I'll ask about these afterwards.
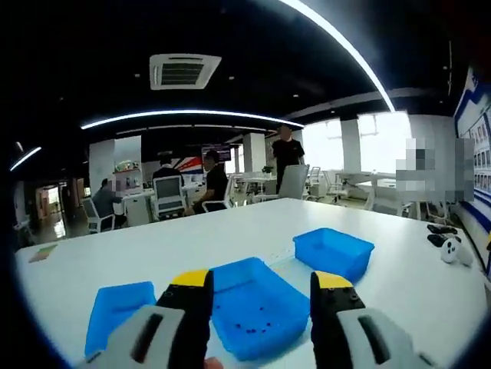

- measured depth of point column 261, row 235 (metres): 0.6
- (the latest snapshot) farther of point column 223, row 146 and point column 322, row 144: point column 322, row 144
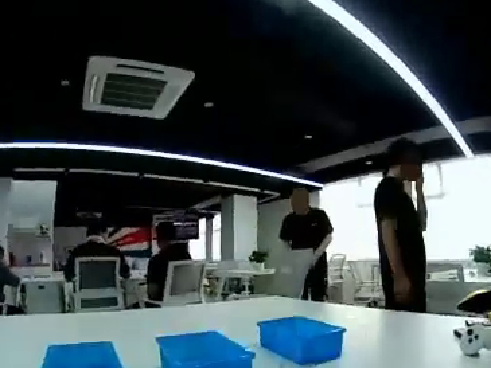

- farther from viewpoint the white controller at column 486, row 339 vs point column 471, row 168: point column 471, row 168
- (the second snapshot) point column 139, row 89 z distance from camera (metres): 2.4
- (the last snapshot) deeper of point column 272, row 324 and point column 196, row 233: point column 196, row 233
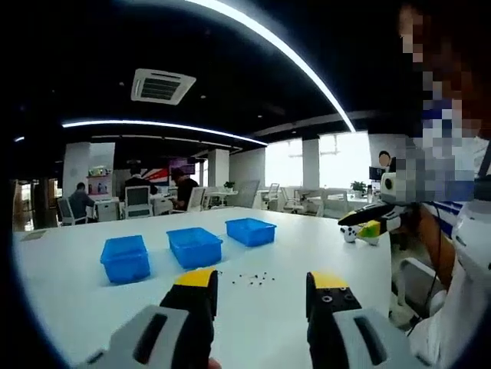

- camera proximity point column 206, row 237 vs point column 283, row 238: point column 206, row 237
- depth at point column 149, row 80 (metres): 1.4
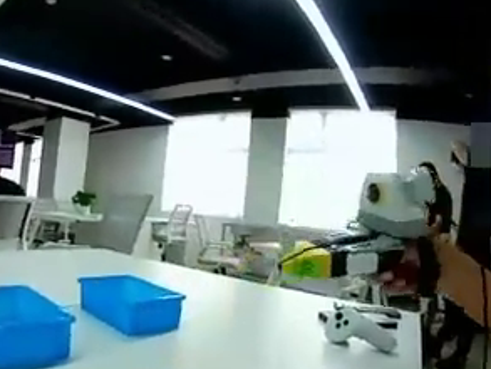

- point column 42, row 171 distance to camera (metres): 4.7
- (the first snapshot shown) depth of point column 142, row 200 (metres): 2.3
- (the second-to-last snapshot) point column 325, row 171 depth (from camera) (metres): 4.3
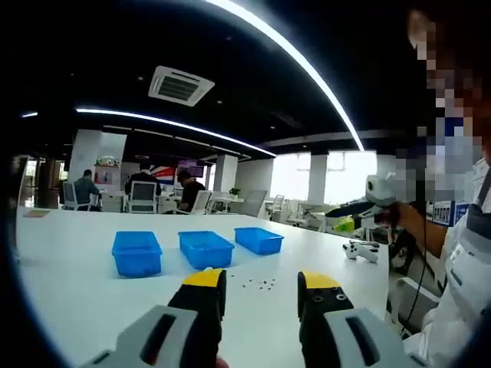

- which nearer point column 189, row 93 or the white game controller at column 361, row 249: white game controller at column 361, row 249
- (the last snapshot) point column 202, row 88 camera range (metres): 1.9
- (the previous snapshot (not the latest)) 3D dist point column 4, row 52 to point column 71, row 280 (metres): 3.5
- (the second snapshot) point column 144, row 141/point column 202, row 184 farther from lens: point column 202, row 184
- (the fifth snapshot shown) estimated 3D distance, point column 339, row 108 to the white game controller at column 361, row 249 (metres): 2.5
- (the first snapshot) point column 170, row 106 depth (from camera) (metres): 2.7
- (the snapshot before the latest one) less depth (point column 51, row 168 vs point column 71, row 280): point column 71, row 280
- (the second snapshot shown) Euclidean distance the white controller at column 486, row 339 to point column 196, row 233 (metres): 3.2
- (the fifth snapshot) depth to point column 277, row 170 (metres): 5.2
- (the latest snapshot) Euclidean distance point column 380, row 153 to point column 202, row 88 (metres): 4.5
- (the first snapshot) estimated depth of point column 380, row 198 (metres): 1.6
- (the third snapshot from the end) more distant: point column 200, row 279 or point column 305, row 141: point column 305, row 141
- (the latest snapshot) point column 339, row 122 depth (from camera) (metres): 2.9
